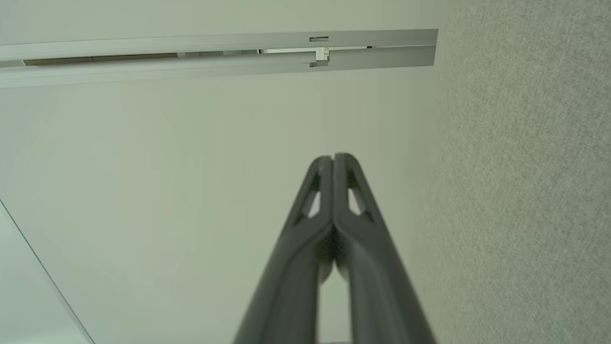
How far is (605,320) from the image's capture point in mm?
179

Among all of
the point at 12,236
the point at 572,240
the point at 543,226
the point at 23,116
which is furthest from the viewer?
the point at 12,236

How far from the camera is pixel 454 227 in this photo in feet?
1.18

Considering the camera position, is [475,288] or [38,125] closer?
[475,288]

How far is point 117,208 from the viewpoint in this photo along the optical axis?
3.180 ft

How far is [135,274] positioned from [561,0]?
3.847ft

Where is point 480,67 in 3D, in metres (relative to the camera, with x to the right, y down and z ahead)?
(0.132, -0.078, 0.280)

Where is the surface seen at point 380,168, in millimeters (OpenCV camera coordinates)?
(176, -8, 888)

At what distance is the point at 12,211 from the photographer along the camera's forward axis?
3.218ft

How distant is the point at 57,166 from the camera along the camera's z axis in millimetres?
894

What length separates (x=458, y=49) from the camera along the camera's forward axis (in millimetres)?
325

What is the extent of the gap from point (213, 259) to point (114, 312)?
0.41 metres

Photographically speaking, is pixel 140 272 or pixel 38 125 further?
pixel 140 272

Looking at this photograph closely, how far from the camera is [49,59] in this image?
0.73 meters

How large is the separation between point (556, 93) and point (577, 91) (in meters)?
0.01

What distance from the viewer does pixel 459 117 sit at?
326mm

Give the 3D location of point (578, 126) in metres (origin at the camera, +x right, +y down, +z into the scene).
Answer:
(0.134, -0.022, 0.182)

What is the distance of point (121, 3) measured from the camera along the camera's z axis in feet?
2.19

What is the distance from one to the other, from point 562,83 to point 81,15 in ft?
2.49

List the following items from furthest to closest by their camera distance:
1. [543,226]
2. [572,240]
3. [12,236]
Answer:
[12,236]
[543,226]
[572,240]

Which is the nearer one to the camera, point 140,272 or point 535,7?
point 535,7

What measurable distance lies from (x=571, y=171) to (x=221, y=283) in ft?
3.50

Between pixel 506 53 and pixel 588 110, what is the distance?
8.2cm
